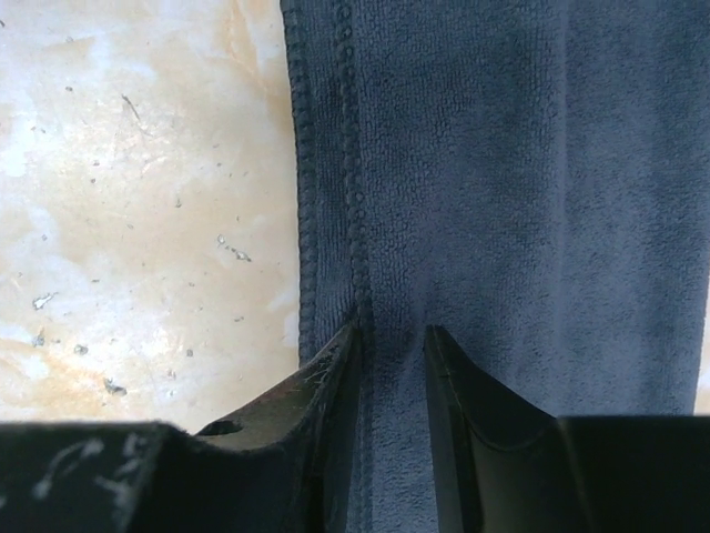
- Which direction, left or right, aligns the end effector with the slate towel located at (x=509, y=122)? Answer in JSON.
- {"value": "right"}
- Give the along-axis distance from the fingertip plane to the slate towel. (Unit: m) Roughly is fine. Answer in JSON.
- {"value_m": 0.05}
